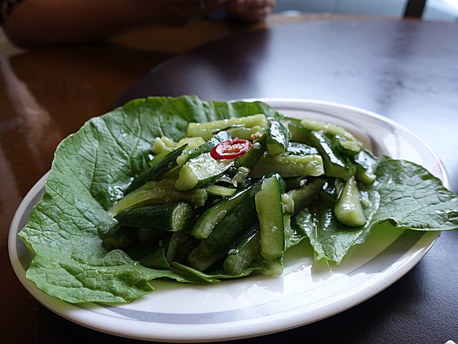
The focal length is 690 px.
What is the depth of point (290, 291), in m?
0.359
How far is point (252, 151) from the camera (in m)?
0.428
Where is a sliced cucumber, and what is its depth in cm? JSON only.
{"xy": [159, 195], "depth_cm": 41.3}
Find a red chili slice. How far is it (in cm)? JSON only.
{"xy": [230, 149], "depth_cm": 43.6}
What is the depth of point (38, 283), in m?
0.352
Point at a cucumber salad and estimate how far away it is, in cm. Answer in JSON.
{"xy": [240, 194], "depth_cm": 40.7}
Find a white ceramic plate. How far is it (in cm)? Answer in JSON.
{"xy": [263, 293], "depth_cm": 35.8}
